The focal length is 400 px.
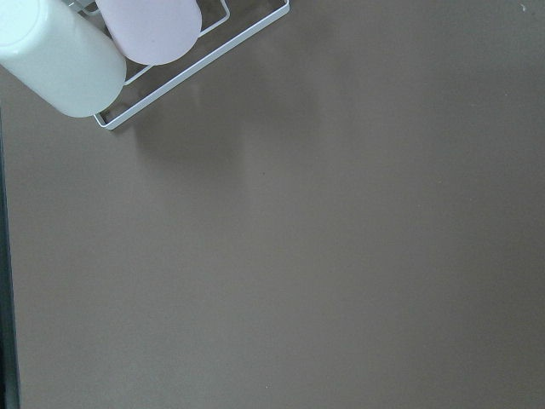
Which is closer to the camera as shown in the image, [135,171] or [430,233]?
[430,233]

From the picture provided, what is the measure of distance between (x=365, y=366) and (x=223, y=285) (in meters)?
0.162

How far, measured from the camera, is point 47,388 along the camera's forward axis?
0.419 meters

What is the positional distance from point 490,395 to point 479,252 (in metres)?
0.137

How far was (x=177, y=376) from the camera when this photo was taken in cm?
40.6

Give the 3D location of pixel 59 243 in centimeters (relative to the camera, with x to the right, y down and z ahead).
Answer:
(-22.7, 3.9, 42.0)

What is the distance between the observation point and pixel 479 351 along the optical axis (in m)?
0.379

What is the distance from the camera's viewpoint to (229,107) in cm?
40.4

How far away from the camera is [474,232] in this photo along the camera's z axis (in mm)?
380

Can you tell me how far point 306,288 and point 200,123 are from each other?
19.9 cm

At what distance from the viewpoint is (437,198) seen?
38.4 cm

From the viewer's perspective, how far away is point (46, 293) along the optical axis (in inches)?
16.56

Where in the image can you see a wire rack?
(196, 70)

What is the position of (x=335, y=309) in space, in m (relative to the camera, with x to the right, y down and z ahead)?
(0.062, 0.102, 0.392)

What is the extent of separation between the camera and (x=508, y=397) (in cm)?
37.5

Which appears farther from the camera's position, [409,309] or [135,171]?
[135,171]

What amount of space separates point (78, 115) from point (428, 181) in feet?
1.052
